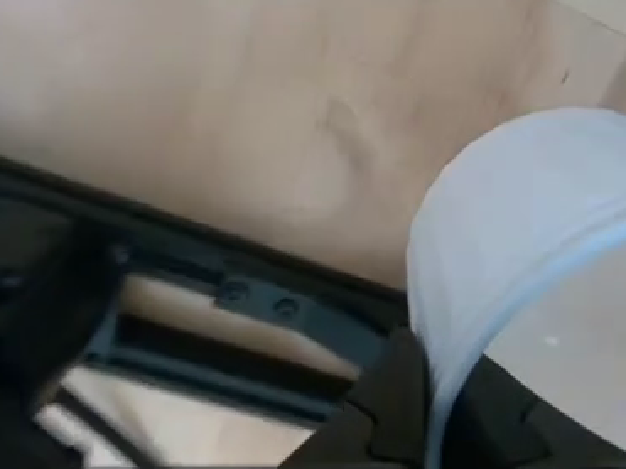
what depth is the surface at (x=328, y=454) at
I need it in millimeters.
The depth is 59 millimeters.

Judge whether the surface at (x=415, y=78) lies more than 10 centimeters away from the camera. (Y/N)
Y

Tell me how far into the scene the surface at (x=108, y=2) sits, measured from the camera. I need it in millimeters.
190 millimeters.

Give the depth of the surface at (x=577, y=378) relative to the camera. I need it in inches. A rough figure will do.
The depth is 5 inches.

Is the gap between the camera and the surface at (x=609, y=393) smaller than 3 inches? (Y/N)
N

